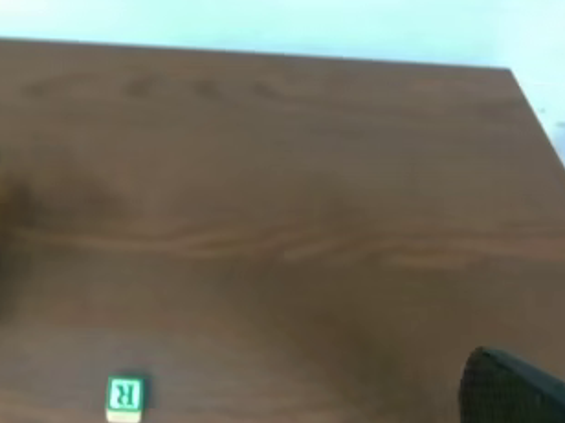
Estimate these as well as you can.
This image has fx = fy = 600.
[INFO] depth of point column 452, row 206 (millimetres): 751
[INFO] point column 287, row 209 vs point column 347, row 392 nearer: point column 347, row 392
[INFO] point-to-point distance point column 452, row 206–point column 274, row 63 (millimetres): 307
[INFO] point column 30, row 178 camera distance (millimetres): 640
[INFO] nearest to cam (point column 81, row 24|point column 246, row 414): point column 246, row 414
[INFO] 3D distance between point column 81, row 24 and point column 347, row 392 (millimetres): 585
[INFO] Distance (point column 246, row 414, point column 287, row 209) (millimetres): 240
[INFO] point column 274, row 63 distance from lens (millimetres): 851
